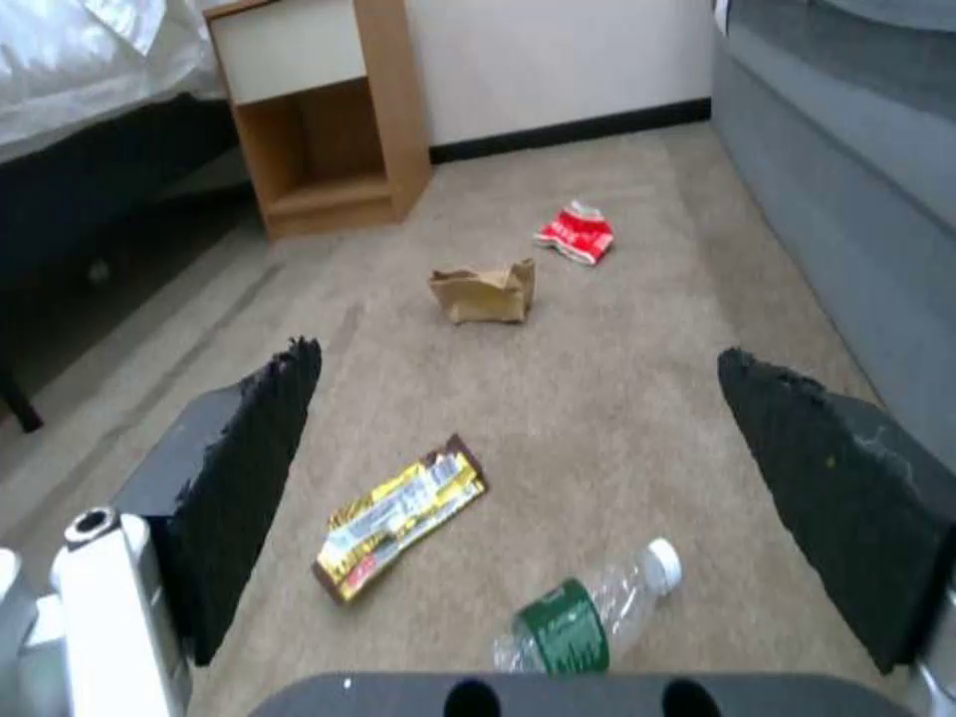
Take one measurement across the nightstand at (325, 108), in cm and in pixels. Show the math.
Physical span ≈ 50.2 cm
Opposite edges: (236, 126), (420, 90)
Apparent span = √((420 - 236)² + (126 - 90)²) = 187 px
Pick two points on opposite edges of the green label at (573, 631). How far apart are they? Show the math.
Physical span ≈ 5.0 cm
Opposite edges: (539, 652), (599, 617)
Apparent span = √((599 - 539)² + (652 - 617)²) = 69 px
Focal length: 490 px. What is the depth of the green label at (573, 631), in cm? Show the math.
Distance from the camera = focal length × physical span / apparent span = 490 × 5.0 / 69 = 35.5 cm
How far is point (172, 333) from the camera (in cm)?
104.9
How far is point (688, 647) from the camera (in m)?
0.401
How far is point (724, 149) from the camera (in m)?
1.199
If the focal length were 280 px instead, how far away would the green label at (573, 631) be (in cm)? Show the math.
Distance from the camera = focal length × physical span / apparent span = 280 × 5.0 / 69 = 20.3 cm
